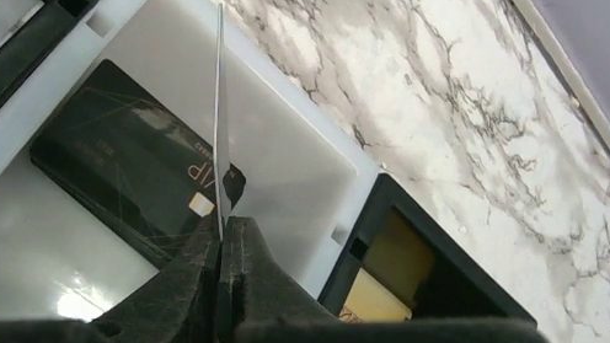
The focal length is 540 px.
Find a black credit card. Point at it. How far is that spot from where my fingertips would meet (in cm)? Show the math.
Where the fingertips would meet: at (227, 225), depth: about 14.9 cm
Black credit card: at (116, 149), depth: about 23.1 cm
Forward = object depth - fingertip depth = 23.1 - 14.9 = 8.2 cm
Right of the fingertips: about -5.2 cm
Down from the fingertips: about -2.3 cm
Total distance = sqrt(forward^2 + right^2 + down^2) = sqrt(8.2^2 + (-5.2)^2 + (-2.3)^2) = 10.0 cm
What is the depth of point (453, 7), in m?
0.381
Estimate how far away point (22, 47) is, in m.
0.151
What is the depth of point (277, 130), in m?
0.213
